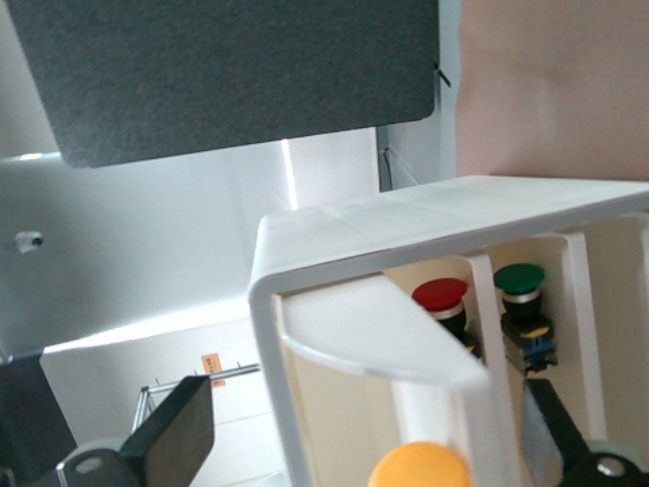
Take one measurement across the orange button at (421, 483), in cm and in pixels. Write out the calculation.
Actual size: about 4.1 cm
Edges: (369, 483), (470, 483)
Size in pixels = 470 - 369 = 101 px
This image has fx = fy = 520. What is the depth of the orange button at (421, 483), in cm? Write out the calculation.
Depth = focal length * actual size / size in pixels = 520 * 4.1 / 101 = 21.1 cm
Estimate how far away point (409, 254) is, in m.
0.301
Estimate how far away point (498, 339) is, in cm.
32.3
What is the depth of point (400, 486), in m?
0.204
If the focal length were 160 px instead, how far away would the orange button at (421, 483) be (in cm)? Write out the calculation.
Depth = focal length * actual size / size in pixels = 160 * 4.1 / 101 = 6.5 cm
